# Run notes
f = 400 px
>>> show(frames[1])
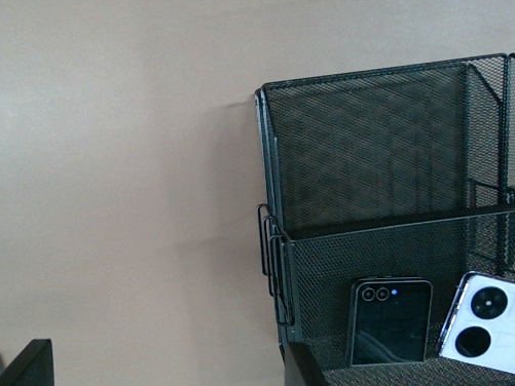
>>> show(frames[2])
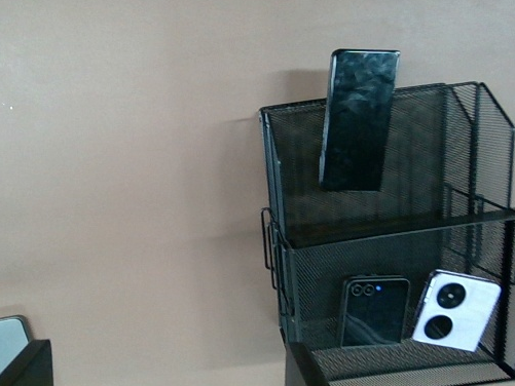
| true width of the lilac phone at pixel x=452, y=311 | 7.7 centimetres |
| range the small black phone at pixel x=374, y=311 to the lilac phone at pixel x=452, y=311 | 8.3 centimetres |
